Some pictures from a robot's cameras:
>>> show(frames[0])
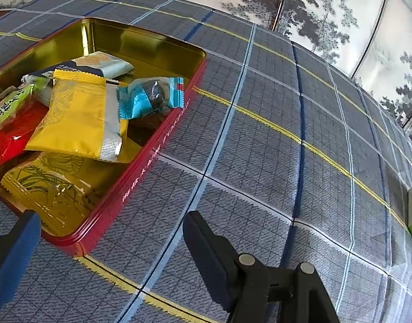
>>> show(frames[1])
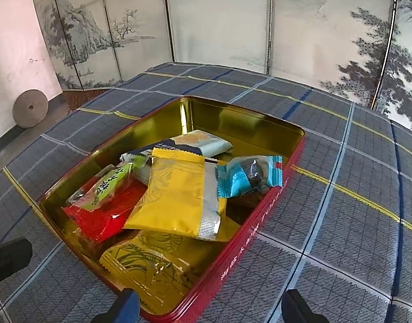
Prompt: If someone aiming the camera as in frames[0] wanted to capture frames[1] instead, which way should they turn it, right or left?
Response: left

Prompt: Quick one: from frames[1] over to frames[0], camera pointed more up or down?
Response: down

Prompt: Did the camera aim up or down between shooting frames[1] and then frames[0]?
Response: down

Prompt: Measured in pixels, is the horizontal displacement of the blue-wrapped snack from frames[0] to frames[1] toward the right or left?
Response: right

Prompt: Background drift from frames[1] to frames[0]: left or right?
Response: left

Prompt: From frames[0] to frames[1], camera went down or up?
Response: up

